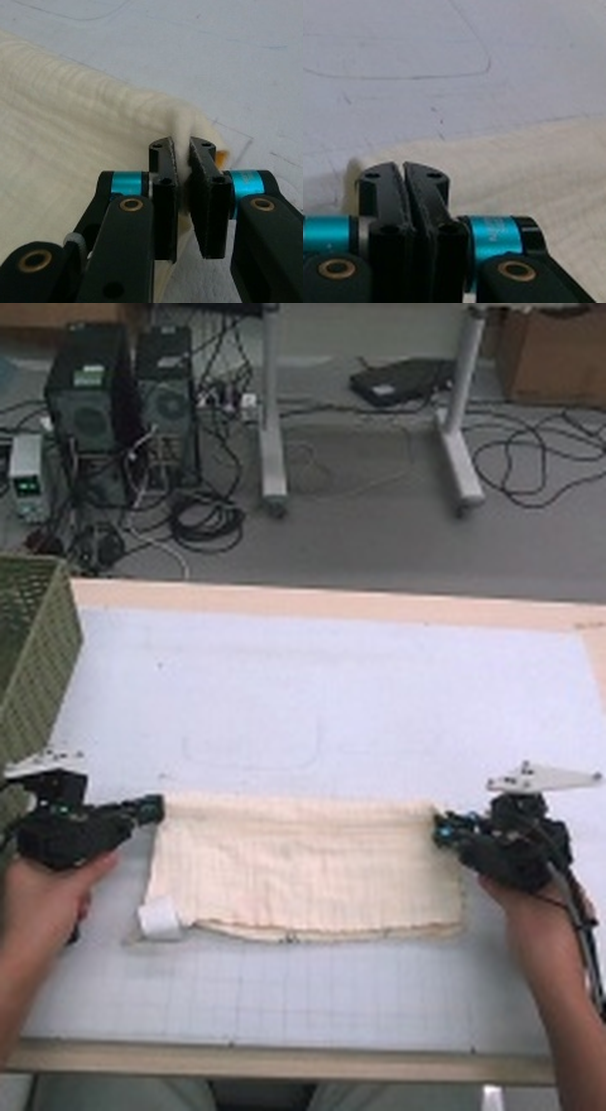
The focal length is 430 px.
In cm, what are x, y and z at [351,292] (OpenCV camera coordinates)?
(-1.5, 2.1, 6.1)

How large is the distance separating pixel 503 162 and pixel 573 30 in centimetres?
23.9

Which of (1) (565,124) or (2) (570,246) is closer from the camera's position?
(2) (570,246)

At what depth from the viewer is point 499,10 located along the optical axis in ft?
1.048

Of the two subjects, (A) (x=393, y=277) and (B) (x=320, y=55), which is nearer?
(A) (x=393, y=277)

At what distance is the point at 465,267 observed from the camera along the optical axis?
0.262ft

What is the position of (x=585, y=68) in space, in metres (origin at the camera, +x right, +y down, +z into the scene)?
(0.092, -0.060, 0.349)

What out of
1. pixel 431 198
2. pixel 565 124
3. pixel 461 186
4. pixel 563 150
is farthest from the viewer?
pixel 565 124

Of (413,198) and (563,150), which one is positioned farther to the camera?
(563,150)

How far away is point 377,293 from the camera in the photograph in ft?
0.251

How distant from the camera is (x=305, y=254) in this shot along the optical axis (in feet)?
0.250

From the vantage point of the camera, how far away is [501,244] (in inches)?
3.28

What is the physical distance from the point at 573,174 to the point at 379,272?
15.8cm

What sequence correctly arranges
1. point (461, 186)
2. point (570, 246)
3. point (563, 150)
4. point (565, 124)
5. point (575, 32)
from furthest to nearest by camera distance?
point (575, 32), point (565, 124), point (563, 150), point (570, 246), point (461, 186)

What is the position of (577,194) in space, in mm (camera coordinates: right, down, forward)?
(55, 20, 217)

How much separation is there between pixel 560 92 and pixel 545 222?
0.415 feet

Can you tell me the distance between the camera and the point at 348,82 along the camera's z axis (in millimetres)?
171

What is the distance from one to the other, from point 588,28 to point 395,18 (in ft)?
0.799

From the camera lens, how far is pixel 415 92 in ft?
0.646

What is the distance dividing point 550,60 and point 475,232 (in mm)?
253

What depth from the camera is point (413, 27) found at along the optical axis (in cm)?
23.2

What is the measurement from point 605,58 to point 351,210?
322 mm

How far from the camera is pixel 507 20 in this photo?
0.317m
